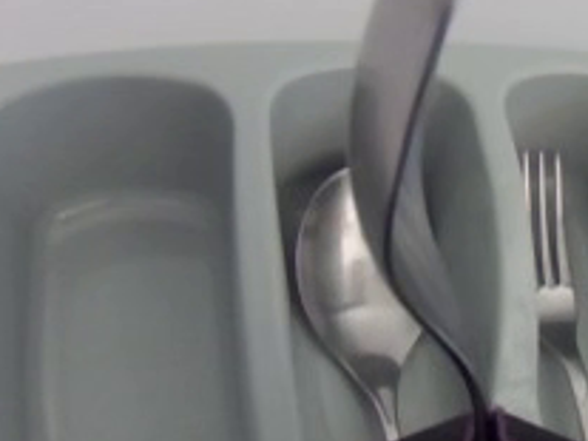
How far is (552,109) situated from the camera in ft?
0.62

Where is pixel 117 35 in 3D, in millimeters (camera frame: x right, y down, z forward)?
(-76, -74, 254)

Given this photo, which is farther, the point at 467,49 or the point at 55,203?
the point at 55,203

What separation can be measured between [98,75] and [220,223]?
6.3 centimetres

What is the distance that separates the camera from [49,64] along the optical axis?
17.0 cm

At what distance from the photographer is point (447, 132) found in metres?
0.18

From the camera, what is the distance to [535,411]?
164 mm

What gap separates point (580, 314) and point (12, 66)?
0.19 m

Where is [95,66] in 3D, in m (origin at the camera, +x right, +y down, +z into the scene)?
(-0.056, -0.041, 0.169)

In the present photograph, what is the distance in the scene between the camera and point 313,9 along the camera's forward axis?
26.5 cm

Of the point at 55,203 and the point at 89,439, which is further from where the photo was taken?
the point at 55,203

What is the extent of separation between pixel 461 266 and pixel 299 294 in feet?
0.16

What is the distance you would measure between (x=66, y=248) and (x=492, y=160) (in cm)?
13.6

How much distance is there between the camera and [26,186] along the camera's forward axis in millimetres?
188

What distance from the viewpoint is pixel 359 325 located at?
0.606 feet

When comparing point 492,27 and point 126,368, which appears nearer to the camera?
point 126,368

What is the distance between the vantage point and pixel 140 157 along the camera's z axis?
0.640ft

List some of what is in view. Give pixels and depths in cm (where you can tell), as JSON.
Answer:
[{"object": "steel spoon", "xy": [345, 305], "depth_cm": 18.6}, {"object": "fork", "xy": [549, 277]}, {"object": "slim steel utensil", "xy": [404, 46]}]
